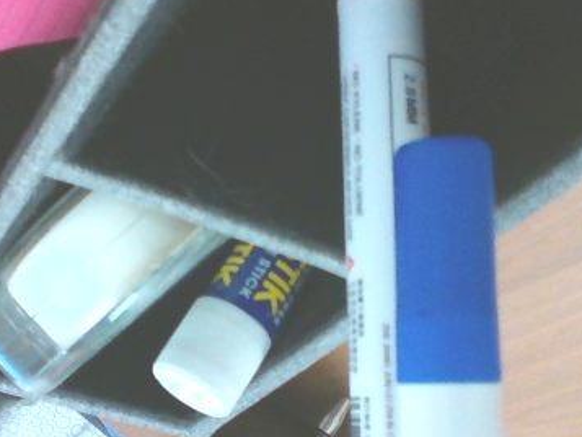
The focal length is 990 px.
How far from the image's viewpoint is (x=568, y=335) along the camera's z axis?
11.29 inches

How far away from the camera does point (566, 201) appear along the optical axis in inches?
10.13

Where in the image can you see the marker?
(447,403)

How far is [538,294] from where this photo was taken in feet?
0.920

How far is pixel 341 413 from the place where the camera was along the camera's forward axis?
330mm

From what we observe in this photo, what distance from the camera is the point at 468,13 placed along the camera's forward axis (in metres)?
0.220

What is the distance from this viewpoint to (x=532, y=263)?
27.4cm

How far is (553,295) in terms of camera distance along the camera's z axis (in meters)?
0.279

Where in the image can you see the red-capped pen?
[377, 124]
